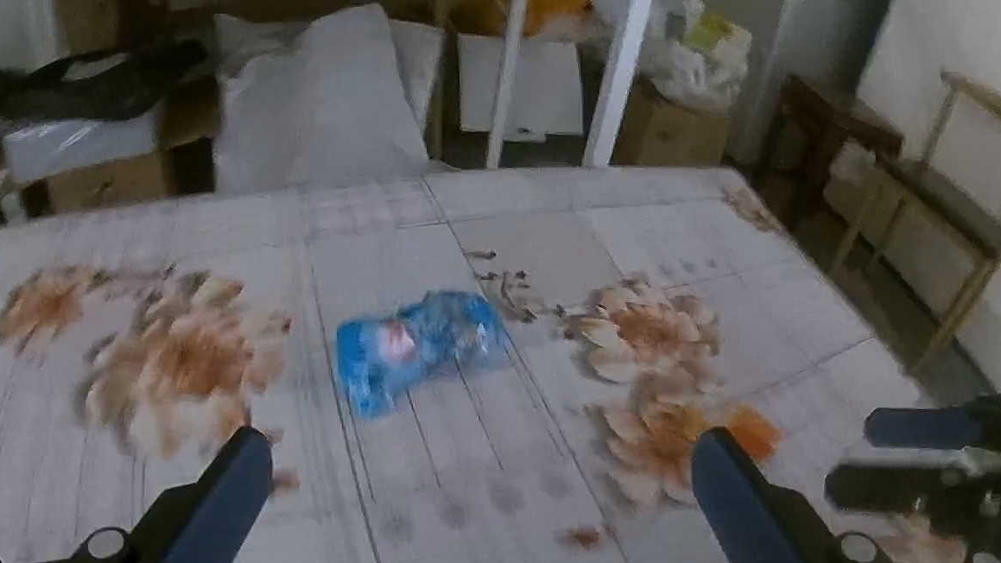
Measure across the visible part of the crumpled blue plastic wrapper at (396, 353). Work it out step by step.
Physical size ≈ 8.7 cm
Edges: (336, 382), (494, 307)
Size in pixels = √((494 - 336)² + (382 - 307)²) = 175 px
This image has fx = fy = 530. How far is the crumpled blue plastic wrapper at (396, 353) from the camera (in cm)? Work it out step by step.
Depth = focal length × physical size / size in pixels = 530 × 8.7 / 175 = 26.3 cm
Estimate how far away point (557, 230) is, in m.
0.390
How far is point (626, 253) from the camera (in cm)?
37.8
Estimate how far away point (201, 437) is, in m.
0.224
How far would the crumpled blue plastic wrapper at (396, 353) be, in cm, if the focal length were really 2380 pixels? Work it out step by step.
Depth = focal length × physical size / size in pixels = 2380 × 8.7 / 175 = 118.3 cm
